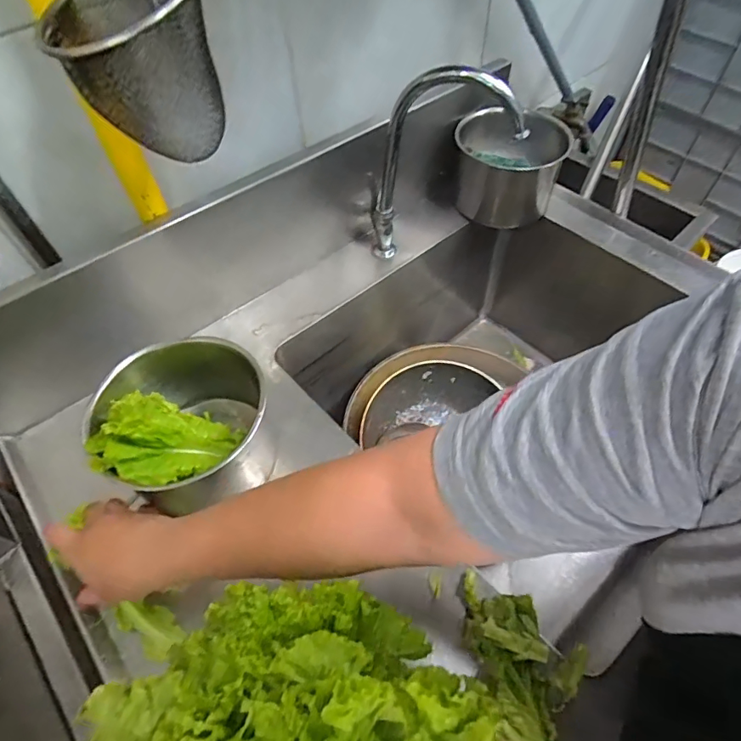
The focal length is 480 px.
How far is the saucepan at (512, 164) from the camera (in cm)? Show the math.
Edge pixels: (501, 107), (501, 229)
Physical span ≈ 20.4 cm
Apparent span = 229 - 107 = 122 px
Distance = focal length * physical span / apparent span = 480 * 20.4 / 122 = 80.3 cm
